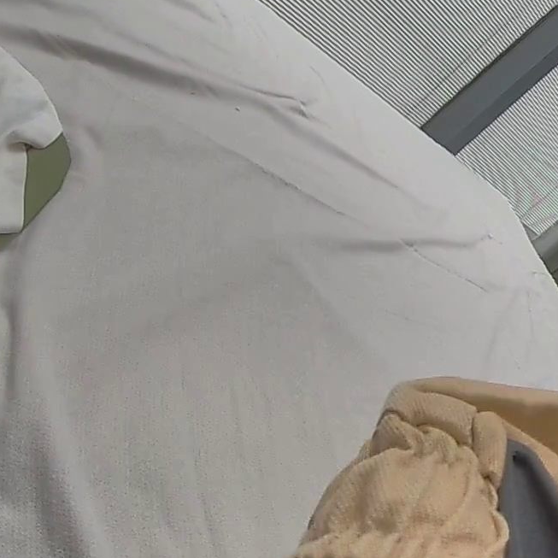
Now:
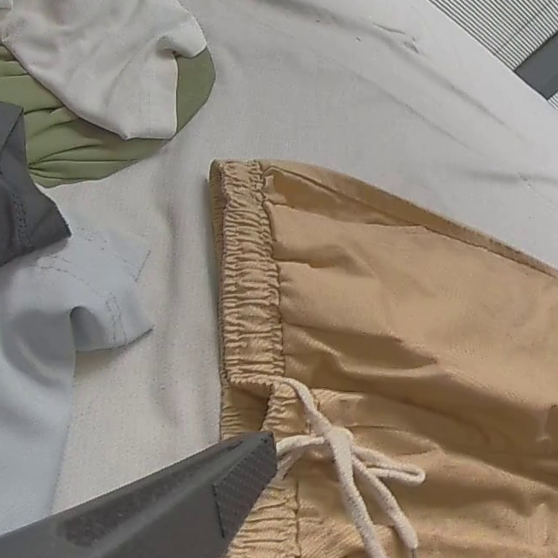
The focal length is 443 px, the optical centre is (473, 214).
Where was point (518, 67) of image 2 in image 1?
[427, 121]
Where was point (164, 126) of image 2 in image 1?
[10, 222]
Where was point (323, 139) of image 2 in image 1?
[180, 221]
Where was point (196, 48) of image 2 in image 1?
[48, 138]
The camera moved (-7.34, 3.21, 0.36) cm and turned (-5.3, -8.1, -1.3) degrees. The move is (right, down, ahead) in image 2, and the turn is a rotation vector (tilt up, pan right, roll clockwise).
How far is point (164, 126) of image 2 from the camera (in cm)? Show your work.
Match in image 1: (10, 222)
Lens distortion: too large to triangulate
Estimated depth ≈ 23.3 cm
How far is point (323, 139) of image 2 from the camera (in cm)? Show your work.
Match in image 1: (180, 221)
Lens distortion: too large to triangulate
Estimated depth ≈ 36.8 cm
